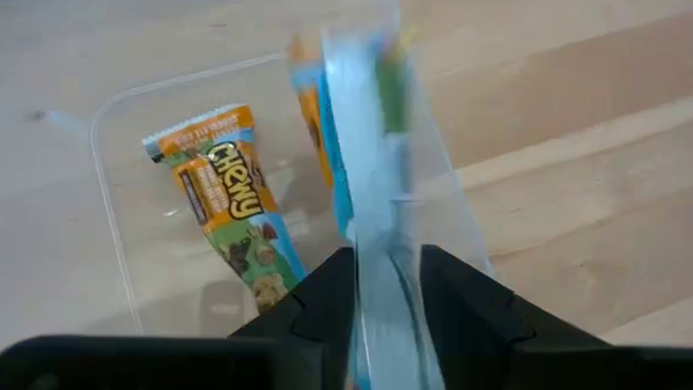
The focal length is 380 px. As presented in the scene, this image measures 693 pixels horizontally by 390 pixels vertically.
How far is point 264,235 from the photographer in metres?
0.14

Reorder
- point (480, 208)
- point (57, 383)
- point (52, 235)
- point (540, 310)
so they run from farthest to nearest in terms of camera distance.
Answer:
1. point (480, 208)
2. point (52, 235)
3. point (540, 310)
4. point (57, 383)

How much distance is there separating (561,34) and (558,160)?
0.257ft

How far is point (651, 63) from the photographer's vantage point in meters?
0.22

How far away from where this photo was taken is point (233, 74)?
18.0 centimetres

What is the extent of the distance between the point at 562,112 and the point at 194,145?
18.9 cm

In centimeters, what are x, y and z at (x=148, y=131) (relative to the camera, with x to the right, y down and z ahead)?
(-9.0, -2.9, 16.7)

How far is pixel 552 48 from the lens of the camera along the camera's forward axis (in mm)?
214

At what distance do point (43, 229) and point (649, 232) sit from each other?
0.944 feet

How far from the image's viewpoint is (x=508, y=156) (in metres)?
0.19

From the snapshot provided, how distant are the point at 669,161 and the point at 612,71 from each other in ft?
0.19

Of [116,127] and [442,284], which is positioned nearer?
[442,284]

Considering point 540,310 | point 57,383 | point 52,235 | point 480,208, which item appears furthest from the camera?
point 480,208

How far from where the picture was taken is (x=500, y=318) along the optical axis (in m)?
0.06

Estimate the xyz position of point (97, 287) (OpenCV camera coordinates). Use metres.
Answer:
(-0.101, 0.038, 0.150)

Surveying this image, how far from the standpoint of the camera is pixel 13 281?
0.477 ft

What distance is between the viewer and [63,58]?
0.556 ft

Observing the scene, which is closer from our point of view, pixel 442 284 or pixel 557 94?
pixel 442 284

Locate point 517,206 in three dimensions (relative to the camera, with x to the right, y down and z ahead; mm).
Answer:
(86, 6, 188)

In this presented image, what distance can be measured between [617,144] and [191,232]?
8.83 inches

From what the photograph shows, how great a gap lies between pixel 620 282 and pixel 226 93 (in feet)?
0.71

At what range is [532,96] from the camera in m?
0.20
